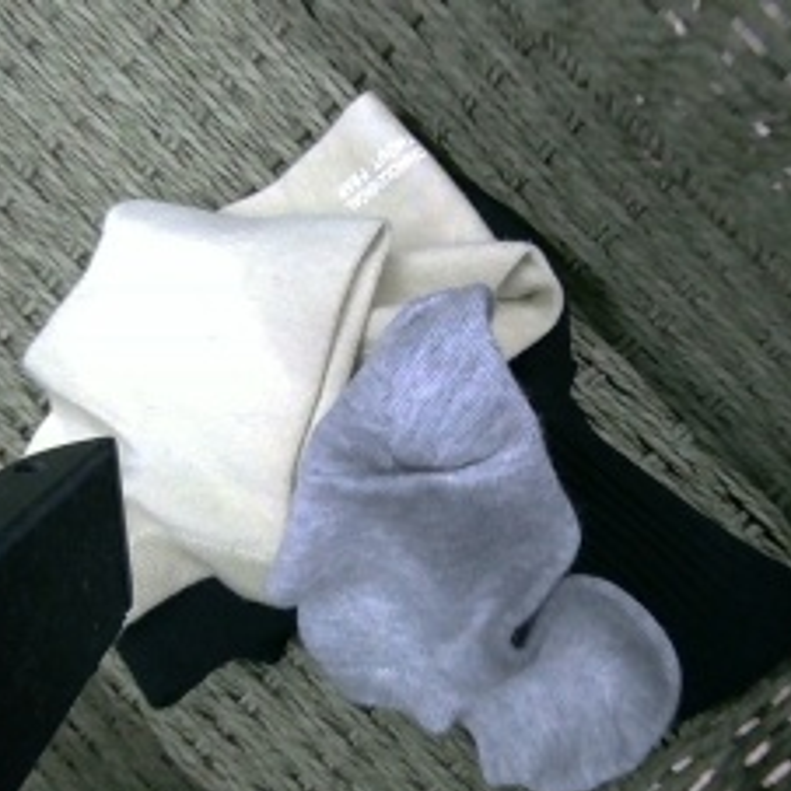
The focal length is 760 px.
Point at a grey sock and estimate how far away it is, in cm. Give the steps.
Location: (432, 537)
Endpoints: (312, 445), (566, 563)
Size in pixels = sqrt((566 - 312)^2 + (563 - 445)^2) = 280 px
Real size ≈ 5.0 cm
Depth = focal length * real size / size in pixels = 760 * 5.0 / 280 = 13.6 cm
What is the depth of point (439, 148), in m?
0.200
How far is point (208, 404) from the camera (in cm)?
17.2
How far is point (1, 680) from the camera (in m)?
0.067
